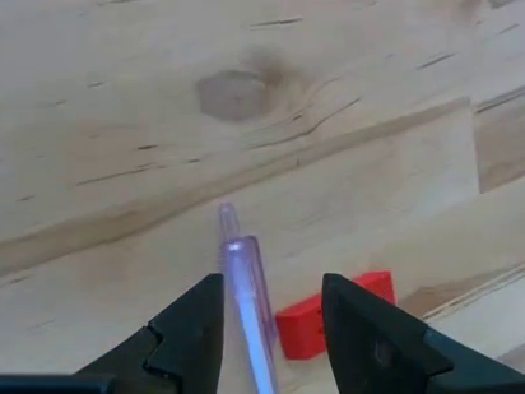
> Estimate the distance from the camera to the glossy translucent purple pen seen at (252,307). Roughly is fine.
about 145 millimetres
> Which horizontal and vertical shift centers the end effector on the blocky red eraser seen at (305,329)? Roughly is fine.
right by 13 millimetres, down by 35 millimetres
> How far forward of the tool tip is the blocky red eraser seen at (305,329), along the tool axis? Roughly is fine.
about 35 millimetres
